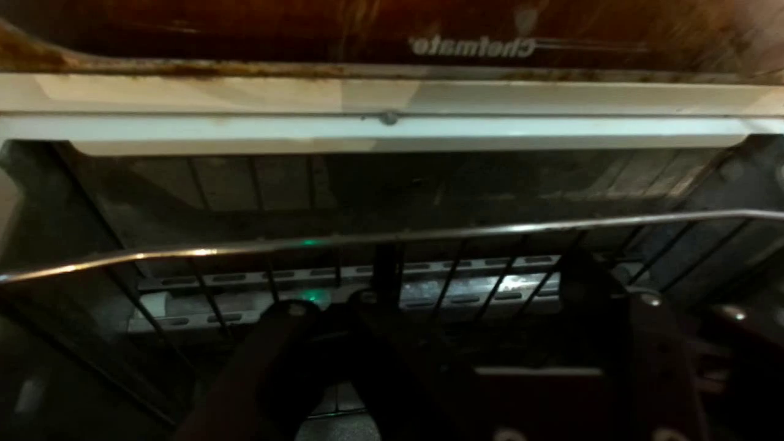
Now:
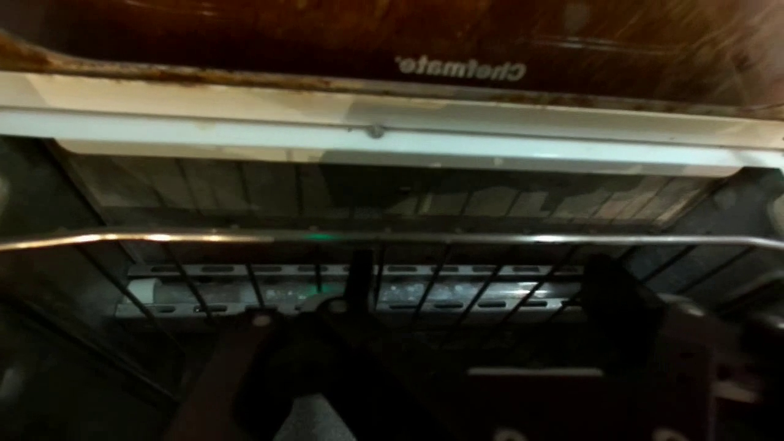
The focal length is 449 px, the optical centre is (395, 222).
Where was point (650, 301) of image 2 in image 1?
on the gripper
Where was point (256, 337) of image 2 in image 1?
on the gripper
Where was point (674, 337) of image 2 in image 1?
on the gripper
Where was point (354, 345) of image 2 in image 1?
on the gripper
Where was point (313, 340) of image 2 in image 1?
on the gripper
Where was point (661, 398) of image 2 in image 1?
on the gripper
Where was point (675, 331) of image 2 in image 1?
on the gripper
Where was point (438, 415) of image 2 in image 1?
on the gripper
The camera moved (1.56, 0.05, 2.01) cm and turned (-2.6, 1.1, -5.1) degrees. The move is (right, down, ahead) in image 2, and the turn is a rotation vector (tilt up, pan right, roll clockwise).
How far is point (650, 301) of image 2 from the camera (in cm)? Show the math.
In image 1: it moves with the camera, so can't triangulate
Depth ≈ 12.6 cm
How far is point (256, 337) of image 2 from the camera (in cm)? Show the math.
In image 1: it moves with the camera, so can't triangulate
Depth ≈ 10.3 cm
